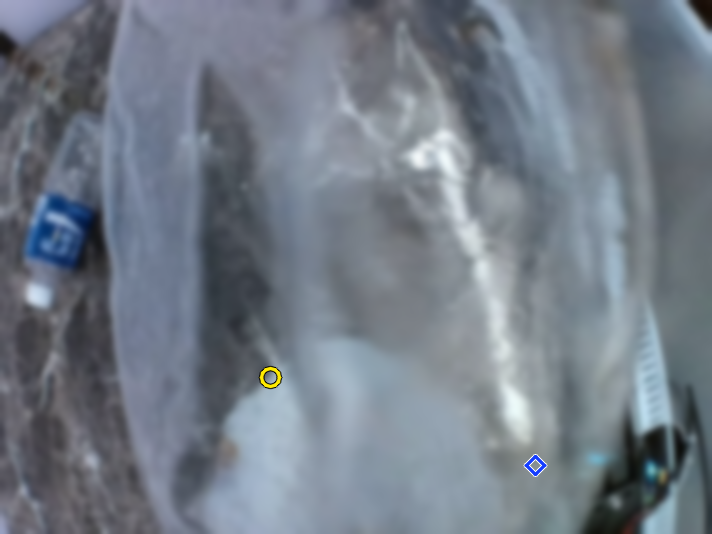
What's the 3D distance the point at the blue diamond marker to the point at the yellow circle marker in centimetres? 24.7
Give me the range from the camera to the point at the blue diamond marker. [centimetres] 27.9
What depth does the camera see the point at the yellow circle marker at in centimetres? 30.6
